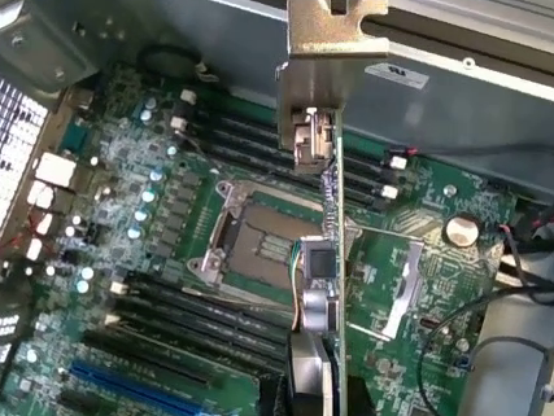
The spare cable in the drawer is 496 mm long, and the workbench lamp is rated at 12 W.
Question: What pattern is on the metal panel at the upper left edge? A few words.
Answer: Grid of small holes

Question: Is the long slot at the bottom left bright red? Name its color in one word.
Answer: Blue

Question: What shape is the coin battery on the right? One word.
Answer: Round

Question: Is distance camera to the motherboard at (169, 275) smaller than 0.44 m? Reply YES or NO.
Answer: YES

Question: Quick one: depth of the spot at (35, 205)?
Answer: 0.328 m

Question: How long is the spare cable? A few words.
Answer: 496 mm

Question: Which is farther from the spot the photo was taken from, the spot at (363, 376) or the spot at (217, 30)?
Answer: The spot at (363, 376)

